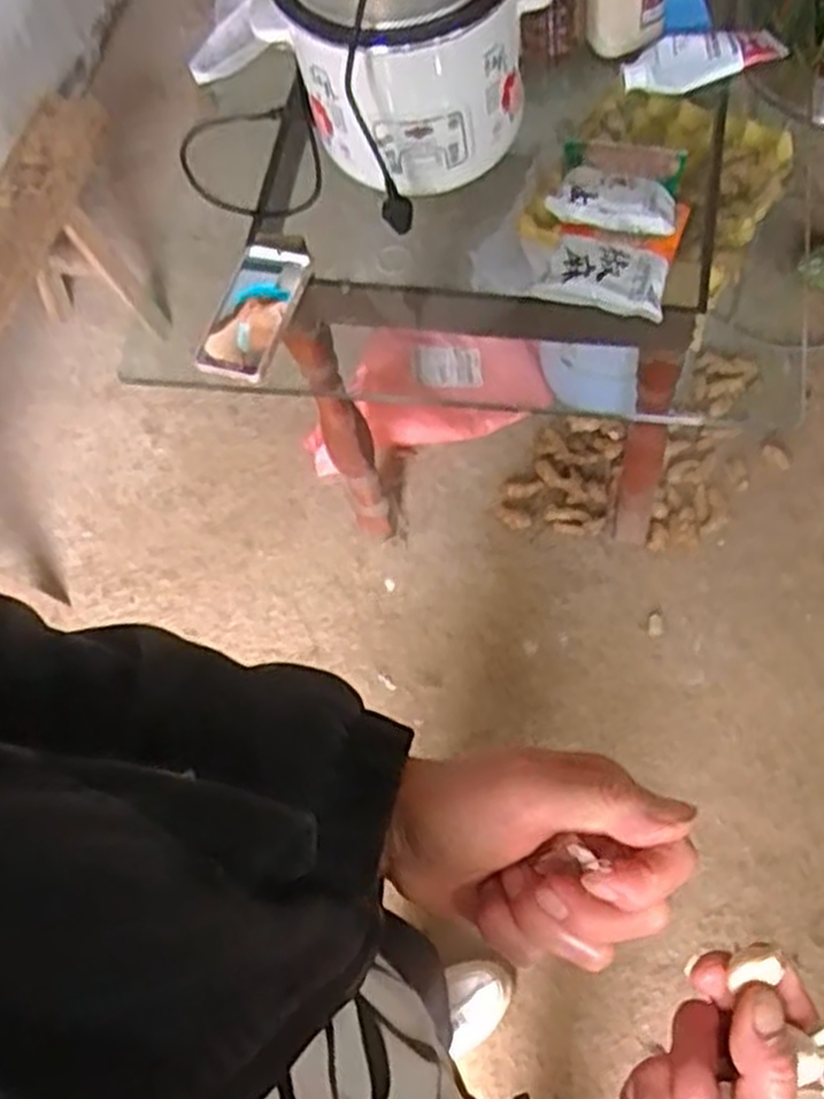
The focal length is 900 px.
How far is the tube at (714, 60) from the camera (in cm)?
107.1
